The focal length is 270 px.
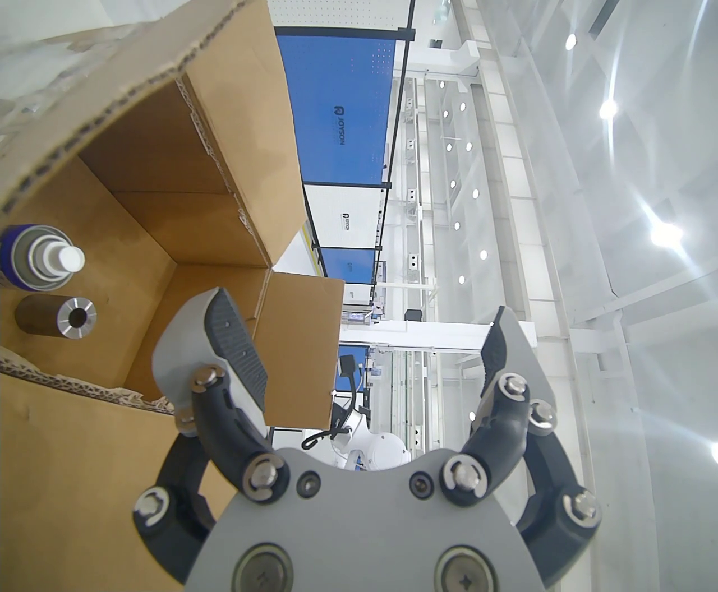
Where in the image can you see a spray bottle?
[42, 259]

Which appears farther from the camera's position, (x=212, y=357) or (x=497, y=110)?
(x=497, y=110)

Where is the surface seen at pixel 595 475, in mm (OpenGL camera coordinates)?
(3600, -2838, -3902)

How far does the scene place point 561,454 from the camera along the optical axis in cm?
7.2

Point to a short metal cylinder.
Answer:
(56, 317)

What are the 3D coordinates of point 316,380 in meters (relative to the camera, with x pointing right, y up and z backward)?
(-0.068, -0.116, -0.365)

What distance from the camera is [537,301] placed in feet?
14.889

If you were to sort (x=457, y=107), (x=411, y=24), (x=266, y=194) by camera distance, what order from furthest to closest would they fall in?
(x=457, y=107)
(x=411, y=24)
(x=266, y=194)

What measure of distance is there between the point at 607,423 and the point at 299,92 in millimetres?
5878

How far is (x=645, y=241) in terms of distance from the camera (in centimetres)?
336.0

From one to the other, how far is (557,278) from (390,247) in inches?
141.03

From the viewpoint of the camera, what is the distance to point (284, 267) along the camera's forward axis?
310.0 cm

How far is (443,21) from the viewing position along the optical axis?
576.5 centimetres

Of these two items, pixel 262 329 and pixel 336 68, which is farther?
pixel 336 68

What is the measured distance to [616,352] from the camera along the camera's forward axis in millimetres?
3834

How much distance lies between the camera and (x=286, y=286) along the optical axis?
0.429 metres

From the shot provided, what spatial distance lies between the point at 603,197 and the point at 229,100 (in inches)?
212.27

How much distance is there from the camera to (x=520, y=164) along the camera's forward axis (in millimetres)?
5084

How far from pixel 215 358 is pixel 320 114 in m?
2.843
